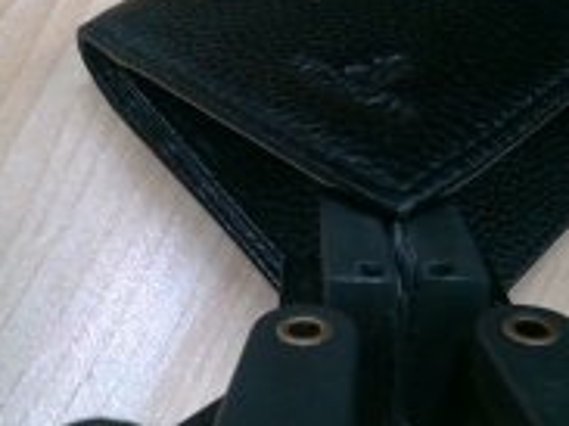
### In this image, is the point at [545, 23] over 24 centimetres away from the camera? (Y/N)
N

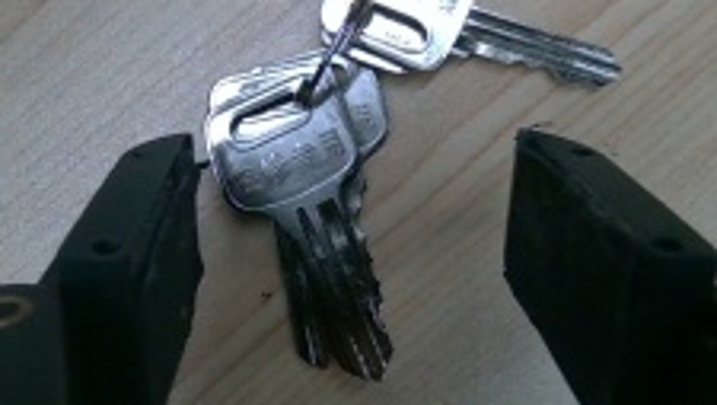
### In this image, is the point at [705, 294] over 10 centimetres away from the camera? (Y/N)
N

